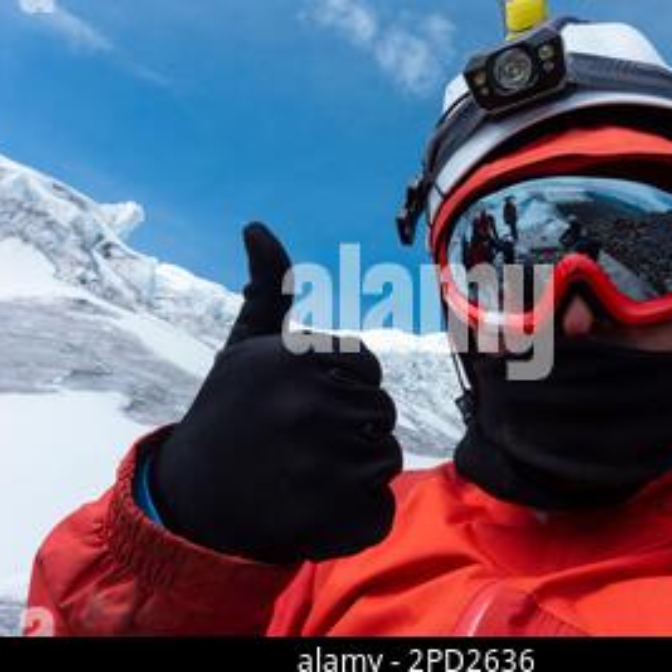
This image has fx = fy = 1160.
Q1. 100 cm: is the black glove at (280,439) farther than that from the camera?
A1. no

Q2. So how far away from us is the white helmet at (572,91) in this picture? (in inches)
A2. It's roughly 28.5 in from the lens.

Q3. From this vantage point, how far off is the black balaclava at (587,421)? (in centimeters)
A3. It's 67.3 cm away.

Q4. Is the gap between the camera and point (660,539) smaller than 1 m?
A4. yes

